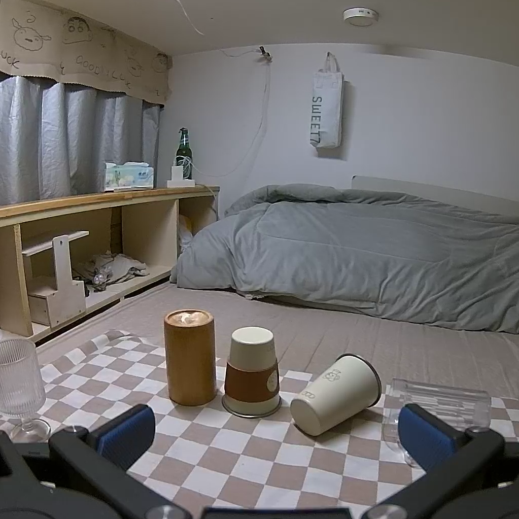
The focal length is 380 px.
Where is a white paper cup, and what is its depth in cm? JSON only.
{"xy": [348, 388], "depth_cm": 46.5}
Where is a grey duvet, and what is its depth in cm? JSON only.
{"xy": [391, 255], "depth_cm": 112.9}
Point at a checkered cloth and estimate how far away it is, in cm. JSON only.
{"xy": [208, 457], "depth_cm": 41.1}
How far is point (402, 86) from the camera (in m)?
1.235
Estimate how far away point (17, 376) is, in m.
0.348
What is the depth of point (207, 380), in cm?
51.2
